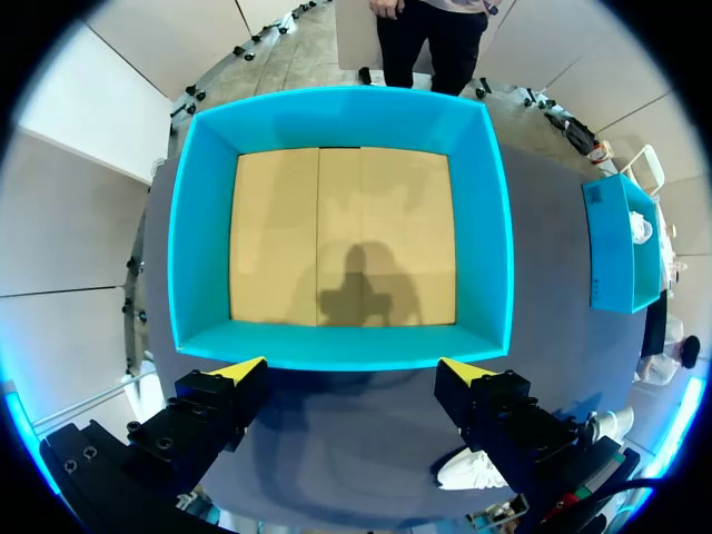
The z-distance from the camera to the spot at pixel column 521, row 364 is 34.6 centimeters.
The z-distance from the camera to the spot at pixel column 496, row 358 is 34.6 centimeters.
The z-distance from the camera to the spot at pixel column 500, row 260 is 22.0 centimeters.
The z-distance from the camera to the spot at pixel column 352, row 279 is 34.1 centimeters.
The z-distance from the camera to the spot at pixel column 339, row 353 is 23.1 centimeters.
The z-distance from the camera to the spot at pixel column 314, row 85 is 106.8 centimeters.
